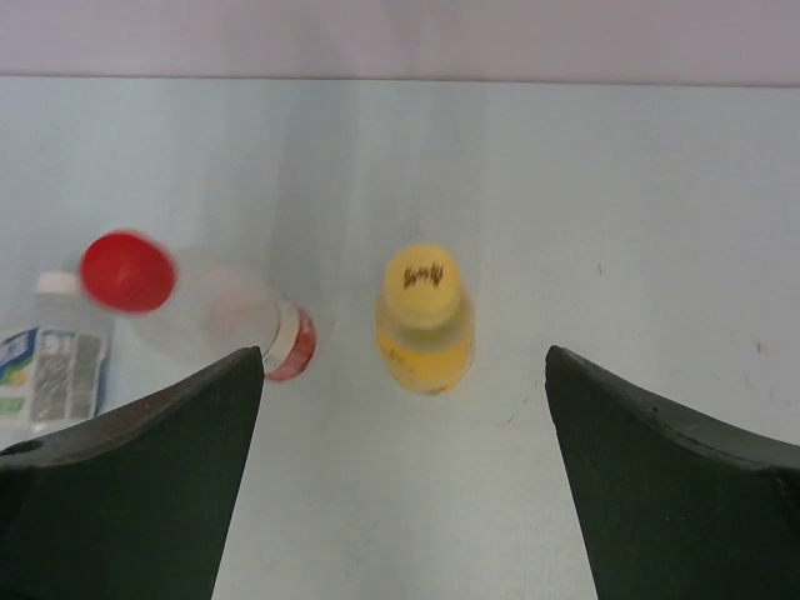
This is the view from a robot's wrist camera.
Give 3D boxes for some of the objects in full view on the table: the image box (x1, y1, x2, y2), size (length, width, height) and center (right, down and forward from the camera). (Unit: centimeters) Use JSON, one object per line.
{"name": "yellow bottle", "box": [376, 245, 474, 394], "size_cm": [4.7, 4.6, 22.0], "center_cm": [1.6, 3.1, 29.0]}

